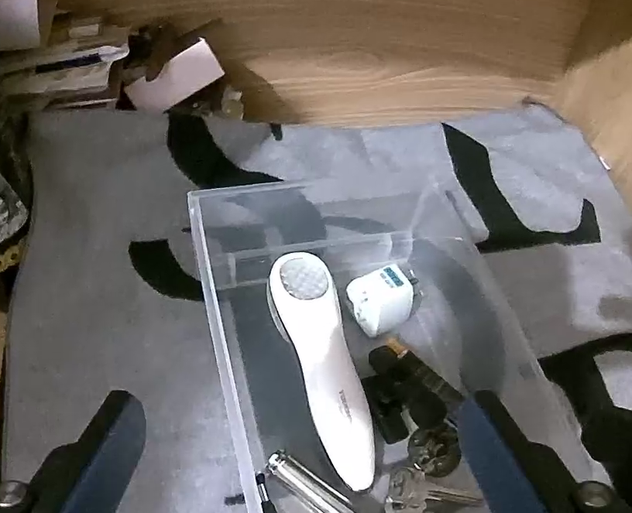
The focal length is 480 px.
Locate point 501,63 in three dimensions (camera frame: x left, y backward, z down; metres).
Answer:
(-0.214, -0.488, -0.224)

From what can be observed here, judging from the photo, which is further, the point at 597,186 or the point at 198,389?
the point at 597,186

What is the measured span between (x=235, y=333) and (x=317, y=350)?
62 mm

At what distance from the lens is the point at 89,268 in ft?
0.99

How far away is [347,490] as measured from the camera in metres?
0.24

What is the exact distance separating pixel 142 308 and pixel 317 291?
0.12 metres

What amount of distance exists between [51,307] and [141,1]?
252 mm

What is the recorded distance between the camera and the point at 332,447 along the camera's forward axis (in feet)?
0.79

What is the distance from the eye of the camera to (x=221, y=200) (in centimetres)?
27.6

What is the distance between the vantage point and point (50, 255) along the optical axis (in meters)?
0.28

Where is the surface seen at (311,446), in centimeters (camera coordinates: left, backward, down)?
(0.2, -25.7, 10.8)

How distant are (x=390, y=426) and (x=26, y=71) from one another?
31.9cm

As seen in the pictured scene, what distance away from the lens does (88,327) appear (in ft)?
0.93

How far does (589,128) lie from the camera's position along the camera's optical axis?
19.37 inches

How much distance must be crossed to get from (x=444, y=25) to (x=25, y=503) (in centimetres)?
49.8

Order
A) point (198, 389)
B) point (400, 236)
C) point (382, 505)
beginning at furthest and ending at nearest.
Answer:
point (400, 236)
point (198, 389)
point (382, 505)

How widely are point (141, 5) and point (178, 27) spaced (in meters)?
0.04

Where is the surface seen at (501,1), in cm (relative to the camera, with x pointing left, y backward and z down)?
(-19.6, -42.3, -26.9)

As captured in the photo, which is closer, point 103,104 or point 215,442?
point 215,442

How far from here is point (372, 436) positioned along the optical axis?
246 mm

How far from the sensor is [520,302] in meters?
0.34

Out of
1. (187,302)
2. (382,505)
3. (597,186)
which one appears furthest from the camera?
(597,186)

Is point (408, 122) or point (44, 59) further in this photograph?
point (408, 122)
